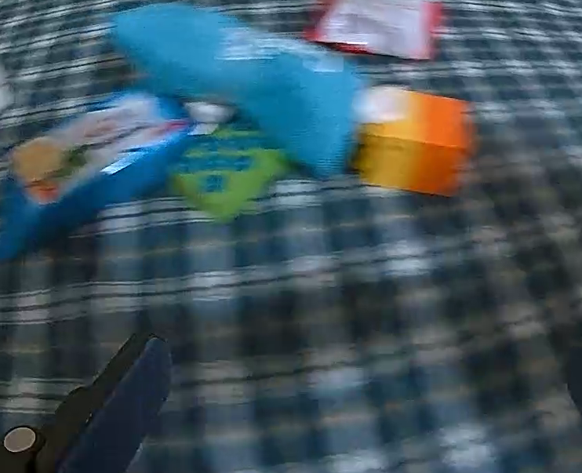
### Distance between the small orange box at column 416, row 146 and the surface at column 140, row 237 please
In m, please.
0.119 metres.

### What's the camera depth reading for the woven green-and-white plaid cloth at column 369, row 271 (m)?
0.186 metres.

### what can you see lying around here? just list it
teal pouch-like item, blue packet, green patterned item, orange-yellow box, red and white packet

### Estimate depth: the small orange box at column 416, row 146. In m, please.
0.186 metres.

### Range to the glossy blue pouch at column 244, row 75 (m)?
0.178 metres.

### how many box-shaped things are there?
just one

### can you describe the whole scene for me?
a few colorful items, mostly packets and a small orange and yellow box, are grouped toward the top of a dark plaid cloth. the lower part of the cloth is mostly clear, with a dark gripper part showing at the bottom left. the picture is a bit blurry.

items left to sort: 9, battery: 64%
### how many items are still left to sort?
there are 9 items left to sort.

